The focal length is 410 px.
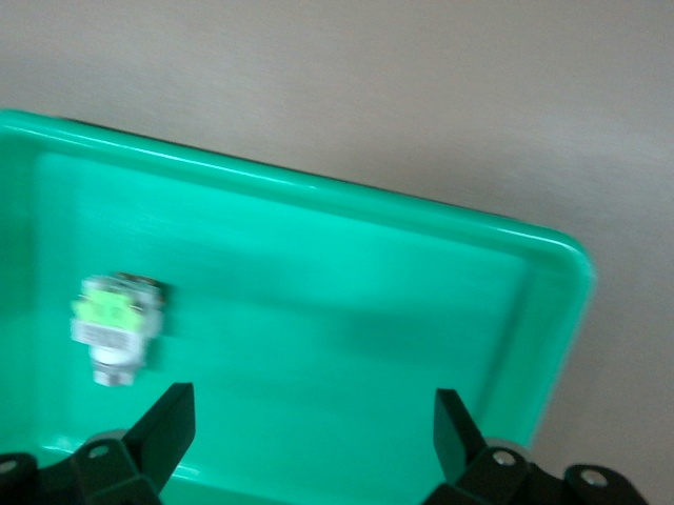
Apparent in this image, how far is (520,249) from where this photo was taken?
22.3cm

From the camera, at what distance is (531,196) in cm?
22.8

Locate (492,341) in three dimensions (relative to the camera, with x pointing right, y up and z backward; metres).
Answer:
(0.094, -0.052, -0.252)

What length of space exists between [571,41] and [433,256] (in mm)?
131

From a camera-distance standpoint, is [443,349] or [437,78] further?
[443,349]

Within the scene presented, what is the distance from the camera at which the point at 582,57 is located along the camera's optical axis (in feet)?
0.683

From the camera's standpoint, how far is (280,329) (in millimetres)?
255

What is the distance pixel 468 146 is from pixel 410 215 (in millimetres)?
53

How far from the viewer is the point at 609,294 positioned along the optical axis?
242 millimetres

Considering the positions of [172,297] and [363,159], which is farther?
[172,297]

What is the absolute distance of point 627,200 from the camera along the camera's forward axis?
0.744 feet

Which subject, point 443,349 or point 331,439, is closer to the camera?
point 443,349

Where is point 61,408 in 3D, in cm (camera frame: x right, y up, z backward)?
(-19.2, -10.4, -27.8)

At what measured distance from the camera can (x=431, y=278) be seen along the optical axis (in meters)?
0.242

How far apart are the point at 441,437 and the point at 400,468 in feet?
0.545

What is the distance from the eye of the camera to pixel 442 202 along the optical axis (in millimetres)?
231

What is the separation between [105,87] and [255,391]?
0.658 ft

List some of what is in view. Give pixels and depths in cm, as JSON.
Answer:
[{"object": "green tray", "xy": [315, 200], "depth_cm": 21.8}, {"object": "white-grey button", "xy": [114, 326], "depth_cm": 22.5}]
